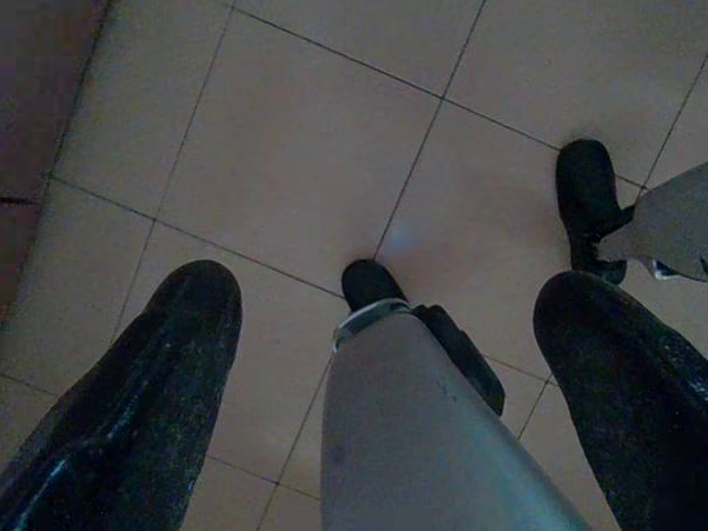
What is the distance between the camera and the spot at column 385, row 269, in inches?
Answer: Around 25.4 in.
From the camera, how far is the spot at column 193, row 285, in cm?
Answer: Close to 8.7 cm.
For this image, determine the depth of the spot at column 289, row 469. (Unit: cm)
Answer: Depth: 69.8 cm.
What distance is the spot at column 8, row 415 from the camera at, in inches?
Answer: Roughly 27.5 in from the viewpoint.
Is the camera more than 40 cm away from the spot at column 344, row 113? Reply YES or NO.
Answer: YES
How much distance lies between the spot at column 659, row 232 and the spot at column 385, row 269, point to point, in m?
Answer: The distance is about 0.325 m.
